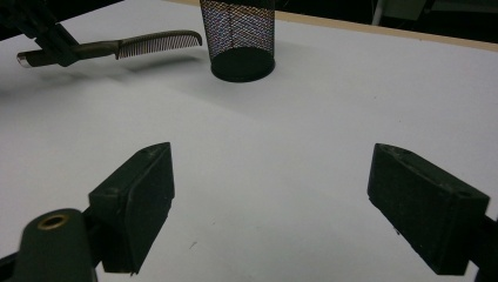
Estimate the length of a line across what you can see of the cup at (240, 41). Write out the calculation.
Physical span ≈ 7.6 cm
Edges: (207, 41), (274, 41)
Span in the image = 274 - 207 = 67 px
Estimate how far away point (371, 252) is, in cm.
15.7
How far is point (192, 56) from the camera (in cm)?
36.0
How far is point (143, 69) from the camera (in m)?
0.341
